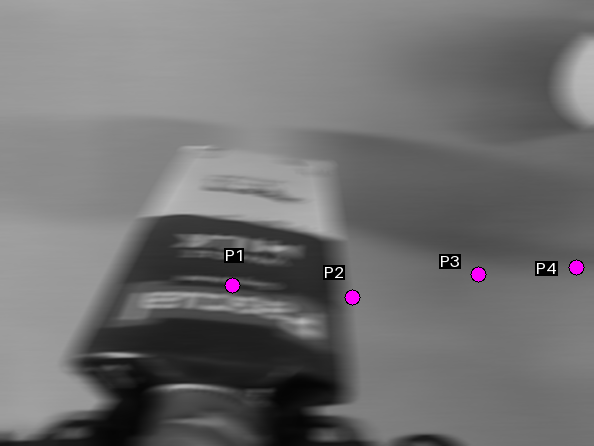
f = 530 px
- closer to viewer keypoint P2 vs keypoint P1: Keypoint P1.
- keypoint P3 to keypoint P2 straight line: 109 millimeters.
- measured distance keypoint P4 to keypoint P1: 410 millimeters.
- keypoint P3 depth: 470 millimeters.
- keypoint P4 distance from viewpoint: 465 millimeters.
